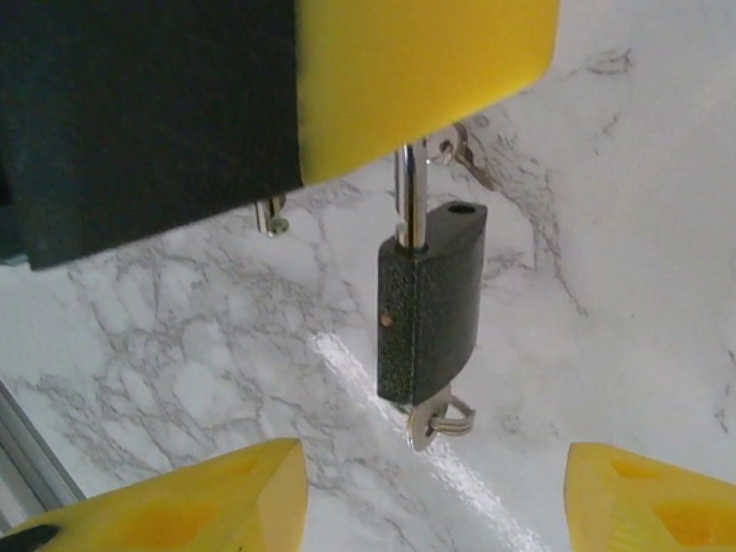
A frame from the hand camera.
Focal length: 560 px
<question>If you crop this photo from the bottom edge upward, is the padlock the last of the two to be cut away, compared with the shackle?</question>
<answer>no</answer>
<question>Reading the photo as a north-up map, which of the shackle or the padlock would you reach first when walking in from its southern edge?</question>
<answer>the padlock</answer>
